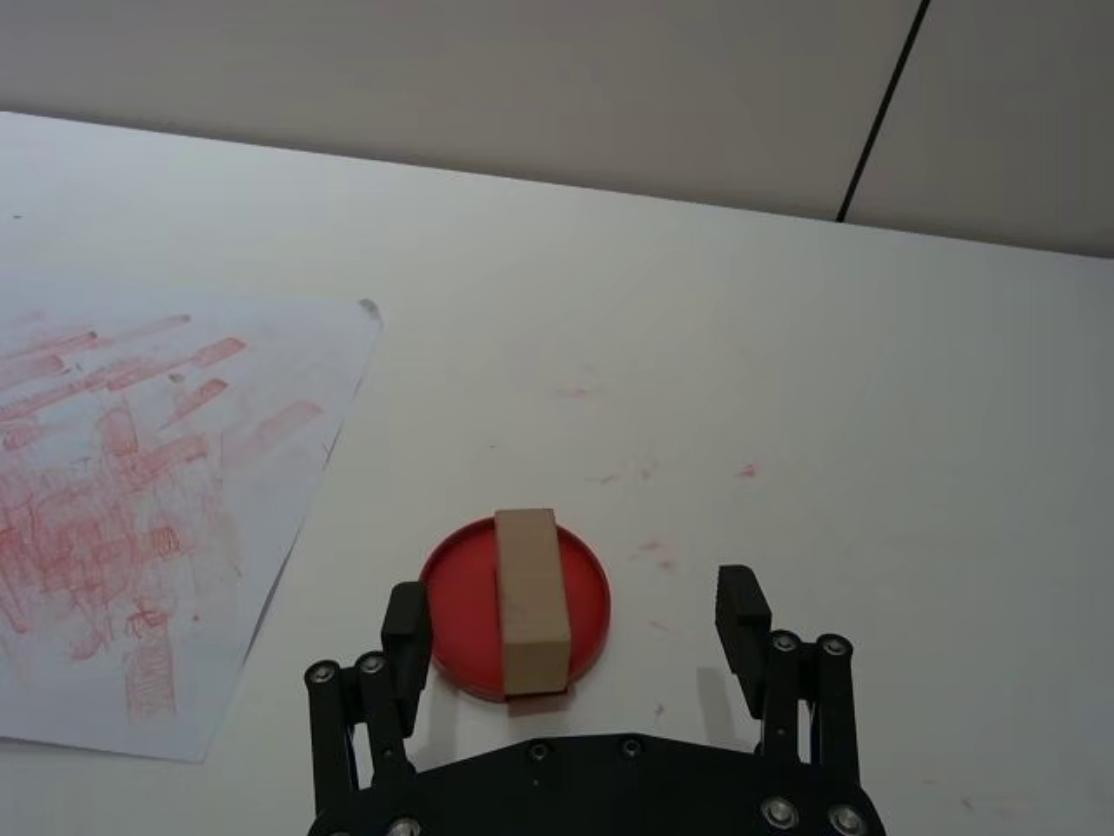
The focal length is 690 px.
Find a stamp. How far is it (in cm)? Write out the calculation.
Position in the image: (526, 594)
Edge pixels: (528, 508), (538, 694)
Size in pixels = √((538 - 528)² + (694 - 508)²) = 186 px
Real size ≈ 5.6 cm
Depth = focal length · real size / size in pixels = 690 · 5.6 / 186 = 20.8 cm
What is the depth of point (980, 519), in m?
0.277
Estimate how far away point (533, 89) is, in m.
0.393
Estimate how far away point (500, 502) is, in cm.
26.8
